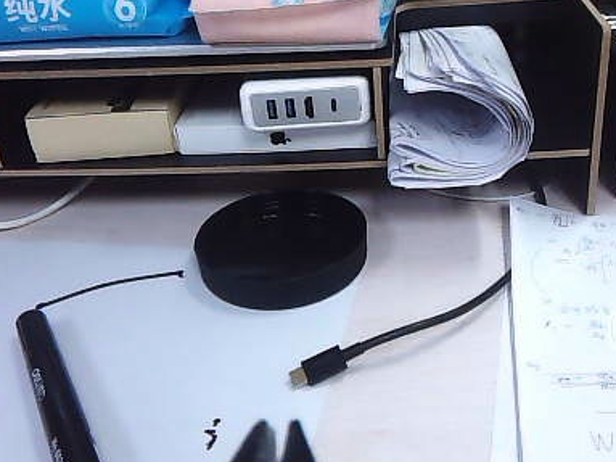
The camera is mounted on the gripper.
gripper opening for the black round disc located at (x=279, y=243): 3.8 in
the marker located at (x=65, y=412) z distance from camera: 12.4 in
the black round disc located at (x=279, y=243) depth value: 16.7 in
